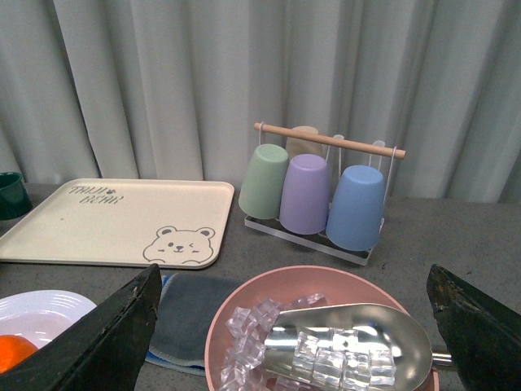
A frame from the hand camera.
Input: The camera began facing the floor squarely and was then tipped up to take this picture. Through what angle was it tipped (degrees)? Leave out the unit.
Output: 60
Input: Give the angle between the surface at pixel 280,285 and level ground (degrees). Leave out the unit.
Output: 72
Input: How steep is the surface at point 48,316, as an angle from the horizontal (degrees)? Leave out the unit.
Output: 34
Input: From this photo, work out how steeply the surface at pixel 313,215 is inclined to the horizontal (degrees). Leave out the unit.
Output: 89
